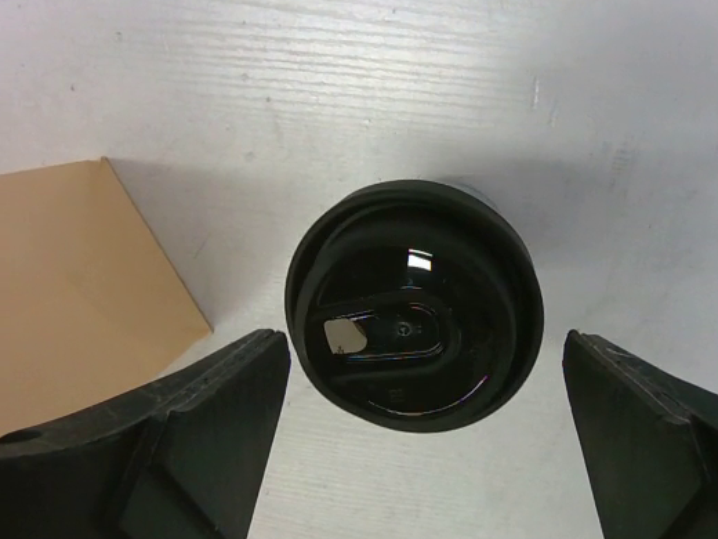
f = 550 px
[request] Check whether the brown paper bag seen at x=90, y=308 sits less than 0.3 m away from the jaw tips. Answer yes or no.
[reply] yes
[request] Distance between end-effector fingertips and the black lid seen at x=416, y=306 (m)? Number only.
[reply] 0.008
